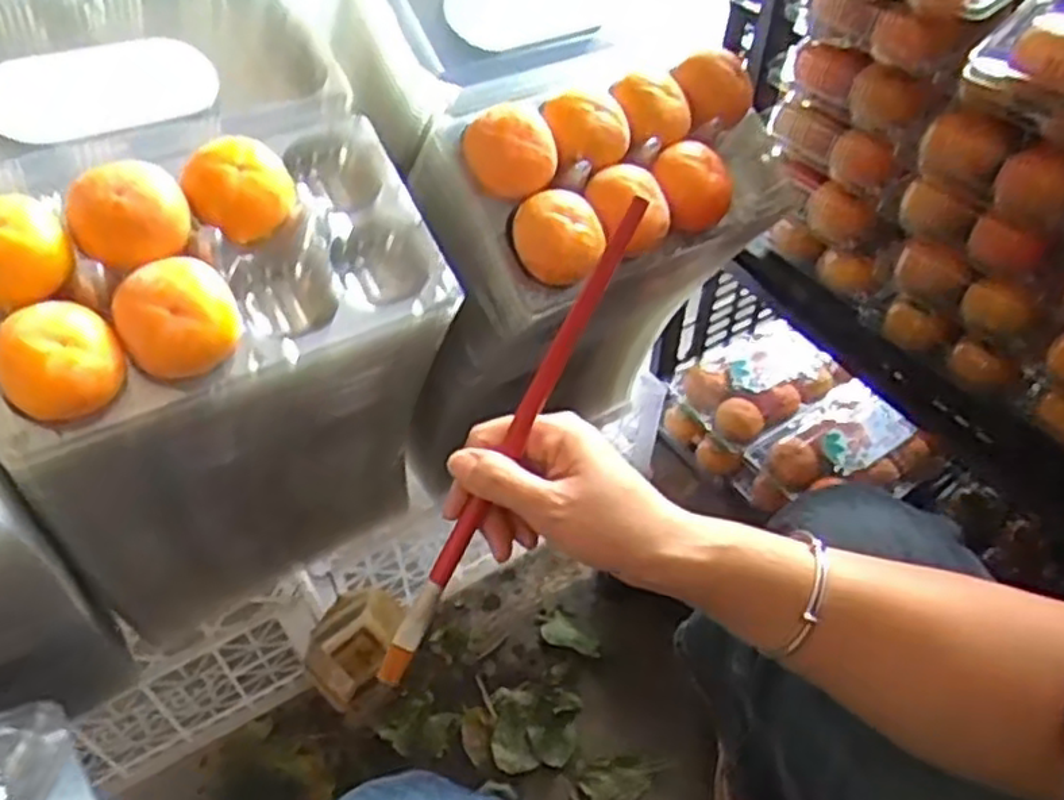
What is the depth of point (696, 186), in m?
0.549
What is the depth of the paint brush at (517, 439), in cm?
41.9
